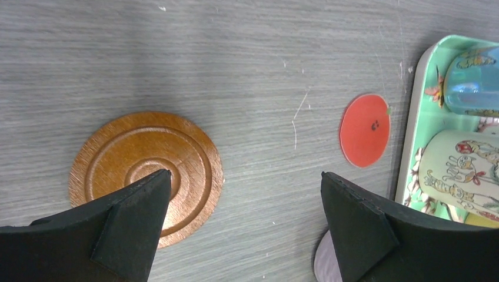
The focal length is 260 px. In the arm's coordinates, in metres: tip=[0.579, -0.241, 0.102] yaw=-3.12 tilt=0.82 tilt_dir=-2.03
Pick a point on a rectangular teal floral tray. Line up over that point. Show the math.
Rectangular teal floral tray: at (432, 118)
Spot straight below the gripper: (210, 152)
Gap right in the picture ≈ 0.304 m
Gap up in the picture ≈ 0.017 m
Picture right, in the arm's axes = (cos(yaw), sin(yaw)) = (cos(-3.12), sin(-3.12)) = (-1.000, -0.022)
Picture up, in the arm's axes = (-sin(yaw), cos(yaw)) = (0.022, -1.000)
Move = gap right × picture right + gap up × picture up = 0.304 × (-1.000, -0.022) + 0.017 × (0.022, -1.000) = (-0.304, -0.024) m
Goal = tip + move = (0.579, -0.241) + (-0.304, -0.024) = (0.275, -0.265) m
Distance to move = √((-0.304)² + (-0.024)²) = 0.305 m
Lined up already (within 0.02 m)? 0.305 ≥ 0.02, so no
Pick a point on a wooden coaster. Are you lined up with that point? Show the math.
Wooden coaster: at (149, 141)
Spot straight below the gripper: (210, 152)
Gap right in the picture ≈ -0.046 m
Gap up in the picture ≈ 0.013 m
Picture right, in the arm's axes = (cos(yaw), sin(yaw)) = (cos(-3.12), sin(-3.12)) = (-1.000, -0.022)
Picture up, in the arm's axes = (-sin(yaw), cos(yaw)) = (0.022, -1.000)
Move = gap right × picture right + gap up × picture up = -0.046 × (-1.000, -0.022) + 0.013 × (0.022, -1.000) = (0.046, -0.012) m
Goal = tip + move = (0.579, -0.241) + (0.046, -0.012) = (0.625, -0.253) m
Distance to move = √(0.046² + (-0.012)²) = 0.048 m
Lined up (within 0.02 m)? 0.048 ≥ 0.02, so no
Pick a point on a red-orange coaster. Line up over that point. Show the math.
Red-orange coaster: at (364, 126)
Spot straight below the gripper: (210, 152)
Gap right in the picture ≈ 0.183 m
Gap up in the picture ≈ 0.012 m
Picture right, in the arm's axes = (cos(yaw), sin(yaw)) = (cos(-3.12), sin(-3.12)) = (-1.000, -0.022)
Picture up, in the arm's axes = (-sin(yaw), cos(yaw)) = (0.022, -1.000)
Move = gap right × picture right + gap up × picture up = 0.183 × (-1.000, -0.022) + 0.012 × (0.022, -1.000) = (-0.183, -0.016) m
Goal = tip + move = (0.579, -0.241) + (-0.183, -0.016) = (0.396, -0.257) m
Distance to move = √((-0.183)² + (-0.016)²) = 0.184 m
Lined up already (within 0.02 m)? 0.184 ≥ 0.02, so no
